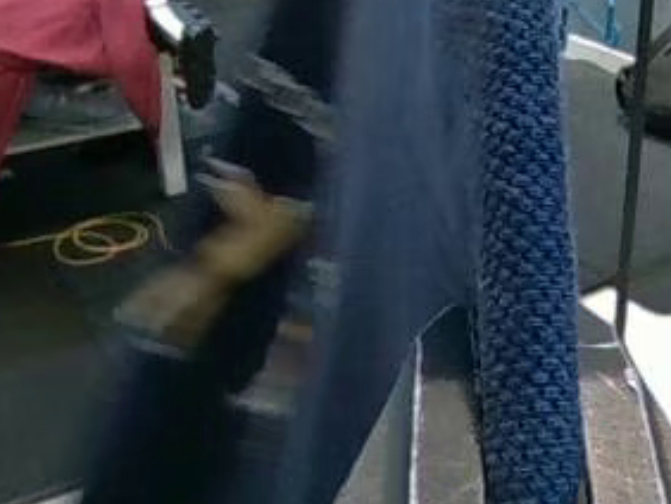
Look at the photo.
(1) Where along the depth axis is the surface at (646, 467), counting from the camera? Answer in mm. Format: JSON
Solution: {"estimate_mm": 72}
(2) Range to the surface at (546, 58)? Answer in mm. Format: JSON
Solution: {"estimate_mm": 79}
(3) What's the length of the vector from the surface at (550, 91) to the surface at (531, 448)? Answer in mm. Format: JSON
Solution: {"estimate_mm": 29}
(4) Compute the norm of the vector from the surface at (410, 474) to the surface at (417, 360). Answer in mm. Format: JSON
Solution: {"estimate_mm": 12}
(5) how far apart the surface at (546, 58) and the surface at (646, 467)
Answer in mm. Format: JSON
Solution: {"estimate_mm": 34}
